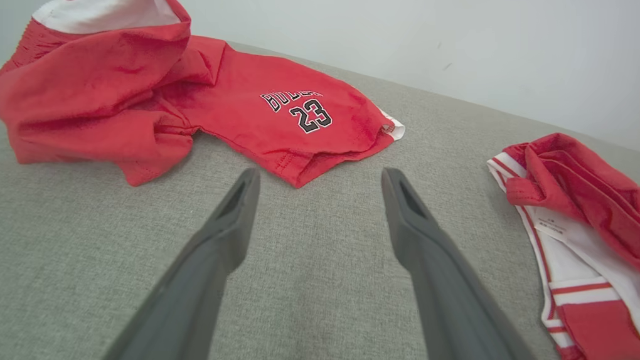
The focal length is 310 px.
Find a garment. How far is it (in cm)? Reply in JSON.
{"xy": [112, 84], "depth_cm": 20.1}
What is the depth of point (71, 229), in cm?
18.0
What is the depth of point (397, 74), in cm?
64.1
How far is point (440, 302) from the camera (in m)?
0.07
